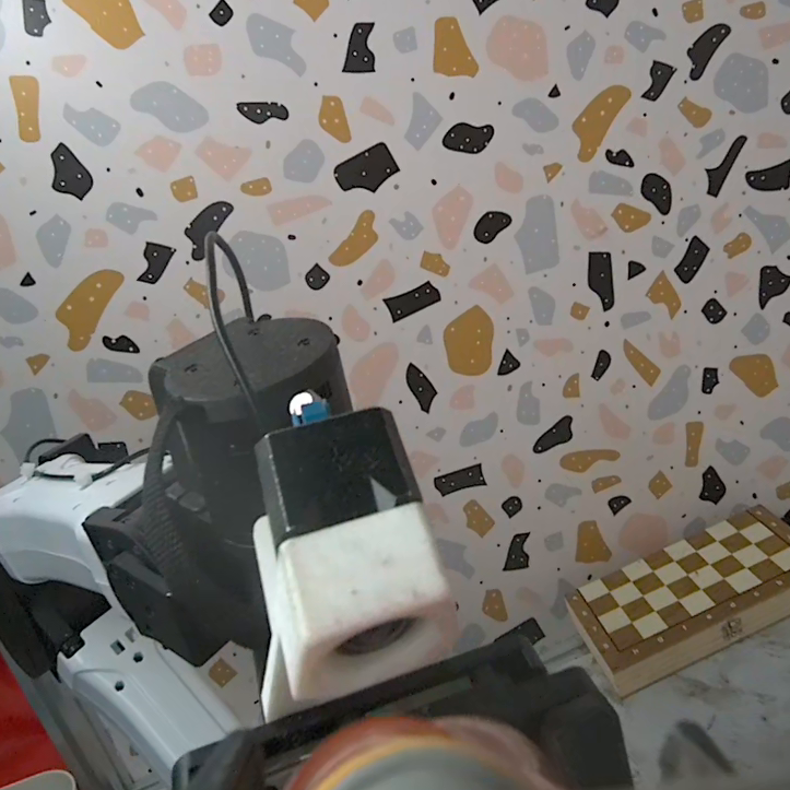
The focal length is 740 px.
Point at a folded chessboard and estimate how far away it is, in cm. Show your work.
Position in the image: (699, 581)
Edge pixels: (680, 541), (729, 642)
Size in pixels = √((729 - 680)² + (642 - 541)²) = 112 px
True size ≈ 11.3 cm
Distance from the camera = focal length · true size / size in pixels = 740 · 11.3 / 112 = 74.7 cm
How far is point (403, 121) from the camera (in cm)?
67.7
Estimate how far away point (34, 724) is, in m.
0.739
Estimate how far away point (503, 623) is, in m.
0.812
